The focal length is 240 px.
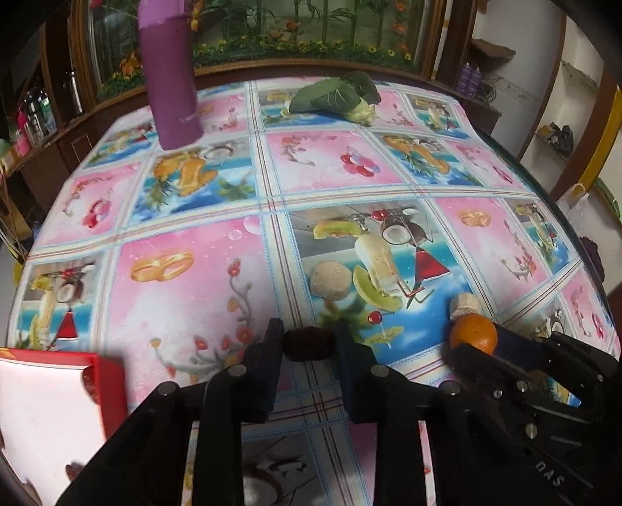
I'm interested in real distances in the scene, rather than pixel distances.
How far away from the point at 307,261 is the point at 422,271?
84mm

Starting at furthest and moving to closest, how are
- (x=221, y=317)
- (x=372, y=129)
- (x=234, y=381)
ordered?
(x=372, y=129), (x=221, y=317), (x=234, y=381)

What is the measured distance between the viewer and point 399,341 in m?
0.132

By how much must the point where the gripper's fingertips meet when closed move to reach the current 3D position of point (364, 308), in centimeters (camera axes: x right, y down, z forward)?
(3.4, -0.8, 1.3)

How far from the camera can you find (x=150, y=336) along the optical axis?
4.78 inches

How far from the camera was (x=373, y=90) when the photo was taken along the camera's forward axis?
0.278 meters

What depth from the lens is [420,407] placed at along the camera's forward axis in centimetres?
6.4

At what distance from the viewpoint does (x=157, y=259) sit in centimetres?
15.3

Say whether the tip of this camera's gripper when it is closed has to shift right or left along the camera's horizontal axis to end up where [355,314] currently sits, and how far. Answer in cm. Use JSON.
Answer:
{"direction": "right", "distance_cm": 2.9}

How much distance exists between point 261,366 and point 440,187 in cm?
25.0

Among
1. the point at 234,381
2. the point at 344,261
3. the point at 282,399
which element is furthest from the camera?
the point at 344,261

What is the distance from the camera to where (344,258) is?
16.4 centimetres

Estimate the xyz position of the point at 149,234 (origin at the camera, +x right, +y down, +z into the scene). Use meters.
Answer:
(-0.130, -0.024, 0.165)

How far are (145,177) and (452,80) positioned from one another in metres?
1.615

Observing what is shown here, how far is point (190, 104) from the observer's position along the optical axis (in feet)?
0.714

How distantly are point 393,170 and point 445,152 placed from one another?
0.142 m

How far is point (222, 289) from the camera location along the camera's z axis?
145 mm

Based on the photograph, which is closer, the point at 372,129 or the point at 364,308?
the point at 364,308

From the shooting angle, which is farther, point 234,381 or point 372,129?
point 372,129

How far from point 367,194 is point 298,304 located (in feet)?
0.402

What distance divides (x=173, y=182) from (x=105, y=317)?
5.73 inches

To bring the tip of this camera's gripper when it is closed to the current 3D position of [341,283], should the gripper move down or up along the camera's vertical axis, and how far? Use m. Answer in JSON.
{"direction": "up", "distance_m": 0.023}

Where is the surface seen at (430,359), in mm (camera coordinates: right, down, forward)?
(74, 58, 126)

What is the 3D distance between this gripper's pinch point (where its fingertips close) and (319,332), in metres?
0.013

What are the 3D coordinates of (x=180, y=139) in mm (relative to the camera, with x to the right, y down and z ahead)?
(-161, -155, 240)

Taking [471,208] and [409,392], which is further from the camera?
[471,208]

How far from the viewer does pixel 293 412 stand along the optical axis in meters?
0.107
